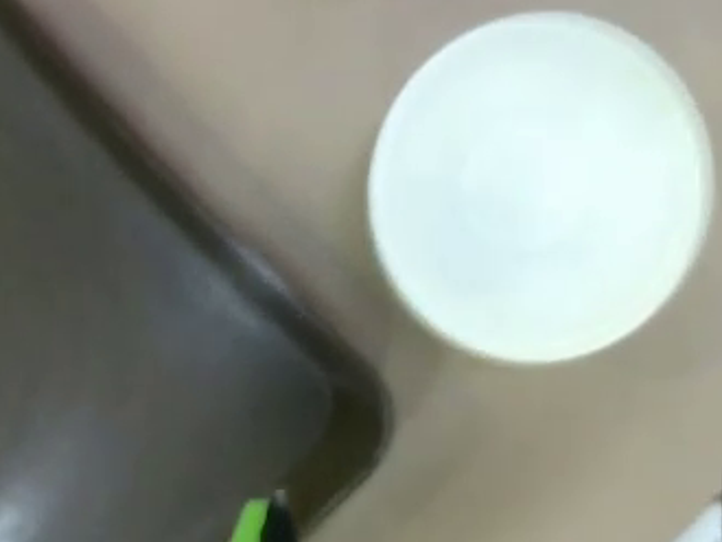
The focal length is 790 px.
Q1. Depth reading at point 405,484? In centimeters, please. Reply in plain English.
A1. I'd estimate 31.2 cm.

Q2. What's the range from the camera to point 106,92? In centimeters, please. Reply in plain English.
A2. Roughly 29.3 cm.

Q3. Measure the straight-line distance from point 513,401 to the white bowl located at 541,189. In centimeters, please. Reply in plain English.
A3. 9.6 cm or so.

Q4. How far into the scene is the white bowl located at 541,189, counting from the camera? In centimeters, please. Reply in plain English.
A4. Roughly 25.1 cm.

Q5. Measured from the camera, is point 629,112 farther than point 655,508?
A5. no

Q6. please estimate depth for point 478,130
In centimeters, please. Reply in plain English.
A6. Point 478,130 sits about 24.7 cm away.

